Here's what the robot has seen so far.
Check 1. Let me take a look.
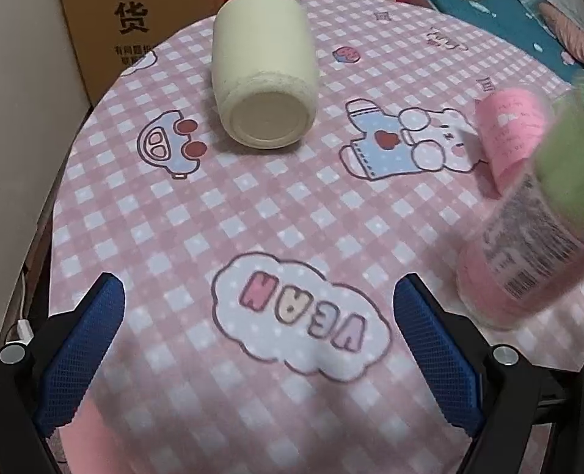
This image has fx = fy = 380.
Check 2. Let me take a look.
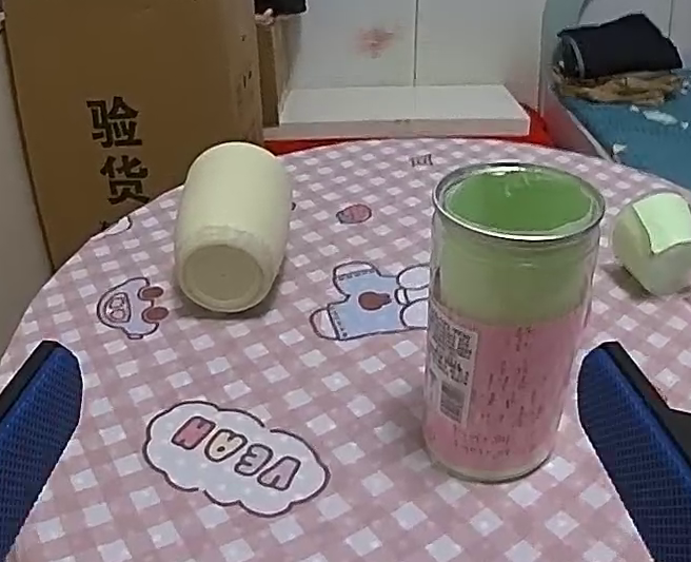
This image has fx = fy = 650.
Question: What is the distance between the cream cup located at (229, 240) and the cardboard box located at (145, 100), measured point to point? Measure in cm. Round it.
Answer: 85 cm

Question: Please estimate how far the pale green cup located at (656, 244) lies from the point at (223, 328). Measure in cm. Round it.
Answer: Somewhere around 27 cm.

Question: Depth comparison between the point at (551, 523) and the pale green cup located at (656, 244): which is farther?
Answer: The pale green cup located at (656, 244) is further.

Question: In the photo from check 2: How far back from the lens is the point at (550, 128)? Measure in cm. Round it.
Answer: That's 168 cm.

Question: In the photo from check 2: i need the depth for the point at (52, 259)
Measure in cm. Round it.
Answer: Estimated at 133 cm.

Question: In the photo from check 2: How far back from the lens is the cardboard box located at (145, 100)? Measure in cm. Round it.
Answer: Approximately 111 cm.

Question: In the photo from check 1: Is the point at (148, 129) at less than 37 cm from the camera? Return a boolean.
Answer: True

